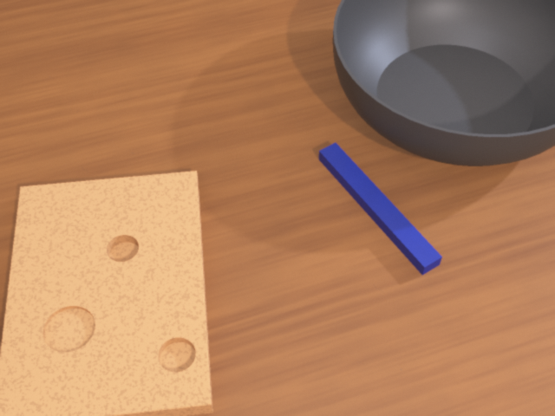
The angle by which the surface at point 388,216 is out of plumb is 90°.
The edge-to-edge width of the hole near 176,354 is 0.021 m.
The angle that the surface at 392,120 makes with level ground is 87°.
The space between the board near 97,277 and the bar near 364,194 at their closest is 0.084 m.
